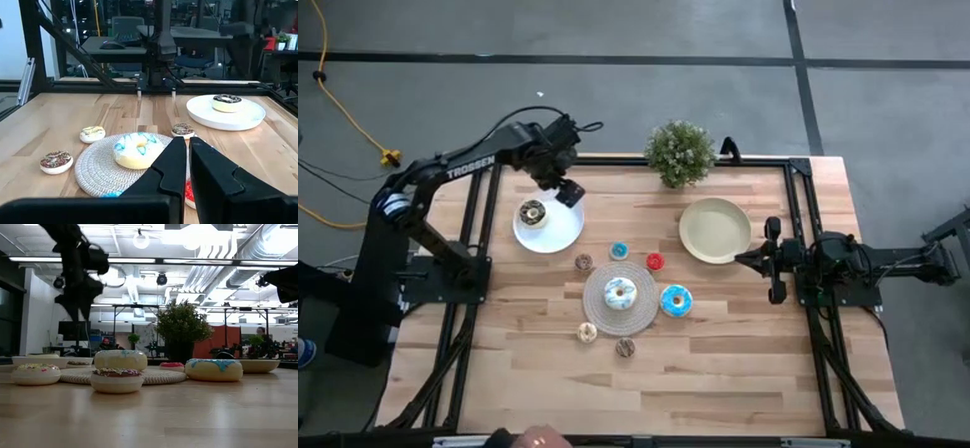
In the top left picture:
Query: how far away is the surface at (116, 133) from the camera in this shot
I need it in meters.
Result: Approximately 0.521 m.
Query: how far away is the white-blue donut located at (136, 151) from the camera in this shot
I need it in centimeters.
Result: Approximately 38.1 cm.
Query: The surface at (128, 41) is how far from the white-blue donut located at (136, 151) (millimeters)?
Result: Looks like 1038 mm.
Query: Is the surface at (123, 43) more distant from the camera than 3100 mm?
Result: No
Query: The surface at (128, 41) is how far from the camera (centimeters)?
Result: It's roughly 131.2 cm from the lens.
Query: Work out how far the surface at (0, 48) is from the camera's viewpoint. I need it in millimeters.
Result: The surface at (0, 48) sits about 2977 mm away.
